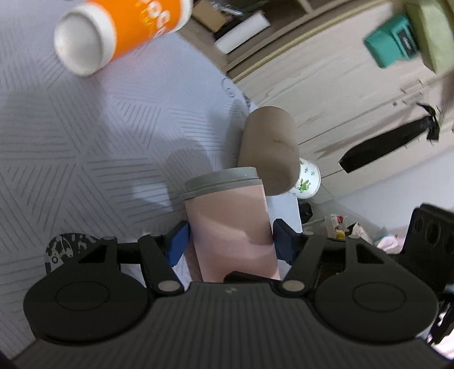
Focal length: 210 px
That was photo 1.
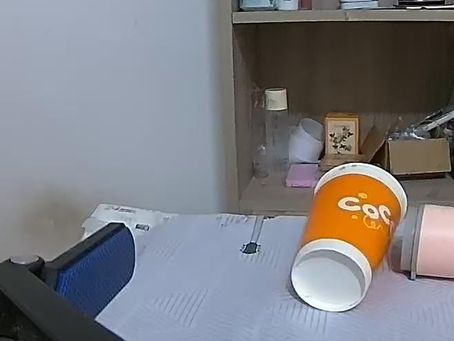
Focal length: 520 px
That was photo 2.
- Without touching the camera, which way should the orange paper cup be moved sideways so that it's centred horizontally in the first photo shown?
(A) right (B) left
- (A) right
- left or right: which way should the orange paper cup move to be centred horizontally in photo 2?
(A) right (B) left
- (B) left
